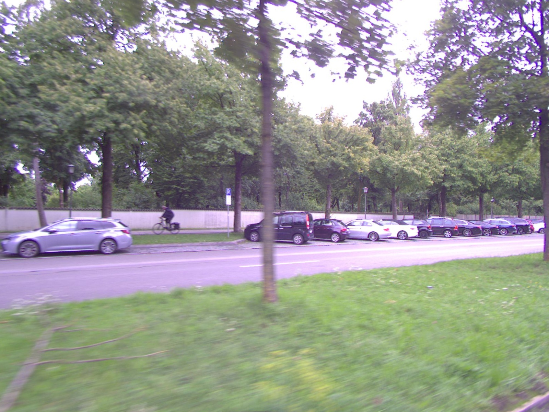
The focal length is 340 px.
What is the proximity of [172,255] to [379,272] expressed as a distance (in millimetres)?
7800

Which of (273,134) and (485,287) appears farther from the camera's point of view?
(273,134)

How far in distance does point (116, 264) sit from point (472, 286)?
9071mm

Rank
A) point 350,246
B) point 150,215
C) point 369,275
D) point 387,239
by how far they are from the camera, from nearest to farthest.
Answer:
point 369,275, point 350,246, point 387,239, point 150,215

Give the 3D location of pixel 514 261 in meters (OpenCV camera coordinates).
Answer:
(5.77, 1.27, 8.35)

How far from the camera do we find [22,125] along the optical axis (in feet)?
41.3

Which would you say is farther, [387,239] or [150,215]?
[150,215]

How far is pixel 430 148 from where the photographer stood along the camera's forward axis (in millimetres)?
30965

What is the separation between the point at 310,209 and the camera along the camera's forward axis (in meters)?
39.6

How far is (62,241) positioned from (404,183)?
2779 cm

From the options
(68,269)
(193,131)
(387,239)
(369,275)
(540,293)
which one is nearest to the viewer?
(540,293)

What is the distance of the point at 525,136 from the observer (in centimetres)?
947

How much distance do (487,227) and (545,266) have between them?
1059 inches

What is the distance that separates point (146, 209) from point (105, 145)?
39.7ft

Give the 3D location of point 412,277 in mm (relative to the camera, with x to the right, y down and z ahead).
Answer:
(2809, 1394, 6985)

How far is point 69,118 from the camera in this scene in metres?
12.7

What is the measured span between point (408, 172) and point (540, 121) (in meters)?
19.6

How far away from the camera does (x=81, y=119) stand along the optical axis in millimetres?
13696

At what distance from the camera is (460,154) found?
1275 inches

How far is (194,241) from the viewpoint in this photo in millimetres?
17633

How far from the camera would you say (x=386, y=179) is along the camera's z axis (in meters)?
30.6

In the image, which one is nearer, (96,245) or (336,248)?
(96,245)

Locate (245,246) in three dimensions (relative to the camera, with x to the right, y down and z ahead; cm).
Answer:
(-145, 191, 1649)
